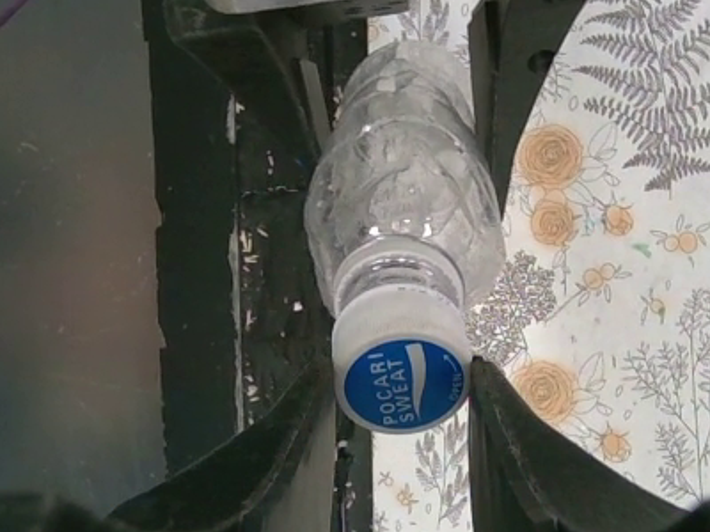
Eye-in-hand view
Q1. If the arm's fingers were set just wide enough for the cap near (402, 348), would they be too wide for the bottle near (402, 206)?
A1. No.

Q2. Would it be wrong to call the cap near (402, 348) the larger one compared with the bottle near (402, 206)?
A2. Yes.

